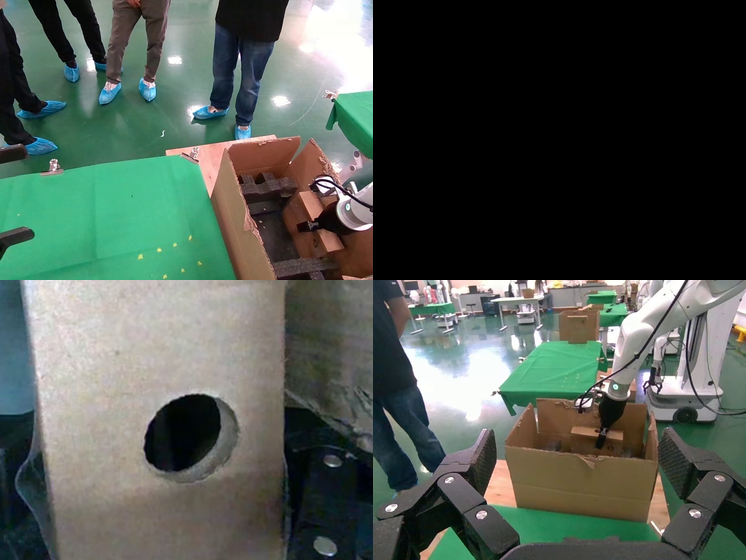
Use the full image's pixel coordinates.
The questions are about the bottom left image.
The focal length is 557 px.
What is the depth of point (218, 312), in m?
0.109
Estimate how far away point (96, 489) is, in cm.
11.1
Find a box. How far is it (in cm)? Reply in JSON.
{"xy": [155, 317], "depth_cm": 10.7}
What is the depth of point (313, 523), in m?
0.097
